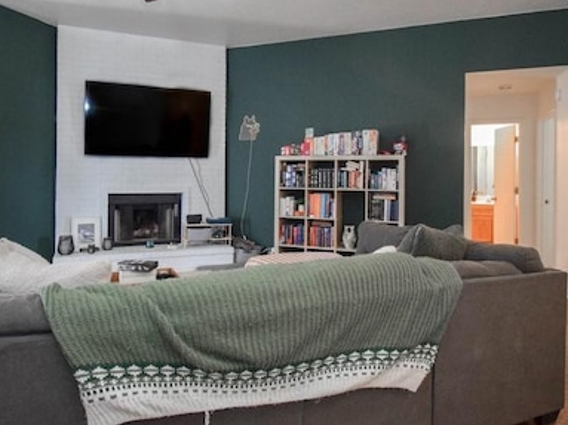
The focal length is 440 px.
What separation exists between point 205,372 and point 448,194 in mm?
3827

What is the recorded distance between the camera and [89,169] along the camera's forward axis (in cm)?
465

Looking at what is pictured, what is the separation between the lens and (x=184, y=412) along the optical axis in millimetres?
1378

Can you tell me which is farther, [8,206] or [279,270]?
[8,206]

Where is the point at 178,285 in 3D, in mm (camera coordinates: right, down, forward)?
(-335, 225, 1378)

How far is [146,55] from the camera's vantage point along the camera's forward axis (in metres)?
4.79

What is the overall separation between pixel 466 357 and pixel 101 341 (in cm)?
144

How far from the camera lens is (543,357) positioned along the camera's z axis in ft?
7.00

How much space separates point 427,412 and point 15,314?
1545mm

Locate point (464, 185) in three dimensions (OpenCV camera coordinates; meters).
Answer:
(1.81, -0.29, 4.56)

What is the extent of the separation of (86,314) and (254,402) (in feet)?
1.99

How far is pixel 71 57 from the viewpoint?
443cm

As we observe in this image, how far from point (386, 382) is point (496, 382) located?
0.62 m

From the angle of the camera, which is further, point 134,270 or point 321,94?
point 321,94

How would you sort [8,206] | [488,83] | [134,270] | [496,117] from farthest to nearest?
[496,117]
[488,83]
[8,206]
[134,270]

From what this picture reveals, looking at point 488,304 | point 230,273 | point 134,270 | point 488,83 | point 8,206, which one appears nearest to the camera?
point 230,273

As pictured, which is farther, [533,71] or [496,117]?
[496,117]

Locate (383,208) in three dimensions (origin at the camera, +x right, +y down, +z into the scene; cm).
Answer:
(99, -6, 455)

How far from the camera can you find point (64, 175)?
4.52m

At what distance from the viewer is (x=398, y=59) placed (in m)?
4.68

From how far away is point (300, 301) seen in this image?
1472 millimetres

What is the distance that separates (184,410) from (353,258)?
79 cm

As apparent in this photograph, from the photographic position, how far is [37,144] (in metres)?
4.28
